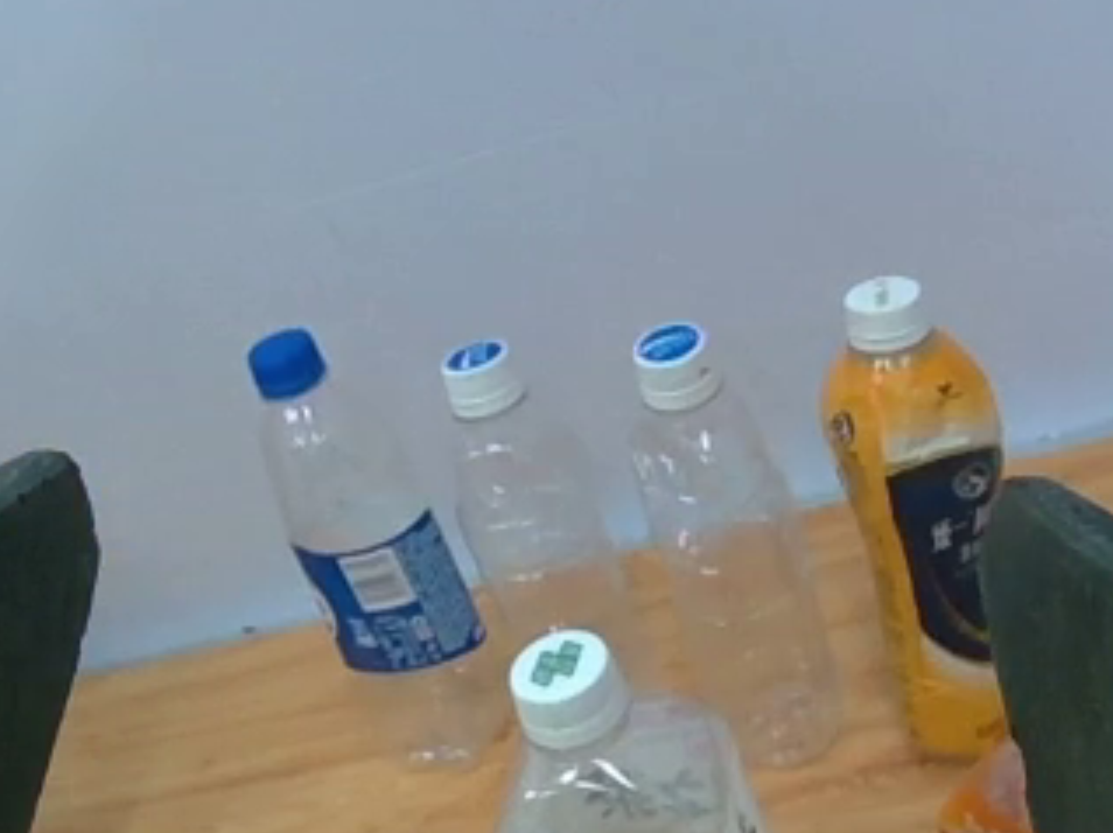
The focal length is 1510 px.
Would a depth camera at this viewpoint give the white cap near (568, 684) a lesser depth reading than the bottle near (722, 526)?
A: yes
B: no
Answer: A
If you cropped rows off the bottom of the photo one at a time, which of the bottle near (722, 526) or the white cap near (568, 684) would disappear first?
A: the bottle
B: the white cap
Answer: B
